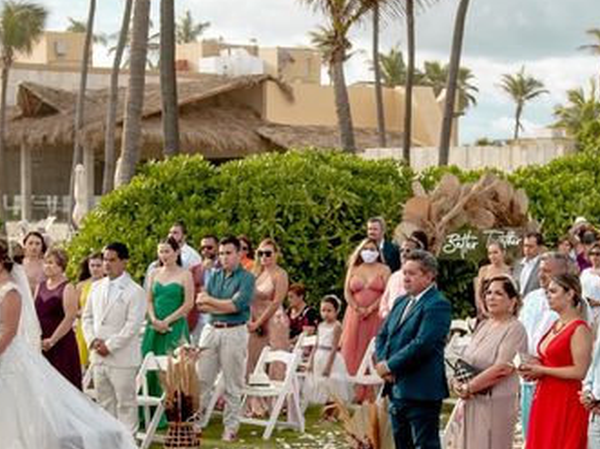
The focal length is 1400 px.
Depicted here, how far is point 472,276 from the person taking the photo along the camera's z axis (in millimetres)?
18844

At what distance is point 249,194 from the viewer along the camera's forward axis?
58.2 feet

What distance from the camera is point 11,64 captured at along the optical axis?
47889 millimetres

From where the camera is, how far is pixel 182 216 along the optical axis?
17304mm

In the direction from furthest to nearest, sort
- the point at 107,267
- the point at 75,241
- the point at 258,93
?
the point at 258,93
the point at 75,241
the point at 107,267

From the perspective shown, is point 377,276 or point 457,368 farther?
point 377,276

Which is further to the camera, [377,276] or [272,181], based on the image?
[272,181]

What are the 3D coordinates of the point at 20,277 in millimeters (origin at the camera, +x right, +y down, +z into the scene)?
(-1958, 376, 9959)

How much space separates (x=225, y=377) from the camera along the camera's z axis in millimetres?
13076

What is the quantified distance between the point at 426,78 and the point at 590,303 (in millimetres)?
68636

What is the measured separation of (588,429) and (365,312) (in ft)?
19.3

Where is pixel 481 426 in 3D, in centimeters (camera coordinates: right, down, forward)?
(116, 130, 894)

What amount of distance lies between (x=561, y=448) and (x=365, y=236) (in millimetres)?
9885

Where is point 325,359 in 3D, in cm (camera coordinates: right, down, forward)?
(25, 135, 1401)

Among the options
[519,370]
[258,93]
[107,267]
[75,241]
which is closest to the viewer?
[519,370]

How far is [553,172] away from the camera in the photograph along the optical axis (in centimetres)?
2129

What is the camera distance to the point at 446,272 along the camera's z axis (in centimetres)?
1864

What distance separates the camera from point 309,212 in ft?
58.2

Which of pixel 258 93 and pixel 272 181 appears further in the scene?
pixel 258 93

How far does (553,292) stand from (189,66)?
46965mm

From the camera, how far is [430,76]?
7971 cm

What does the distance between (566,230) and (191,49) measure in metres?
39.4

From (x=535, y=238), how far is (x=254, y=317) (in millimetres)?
2976
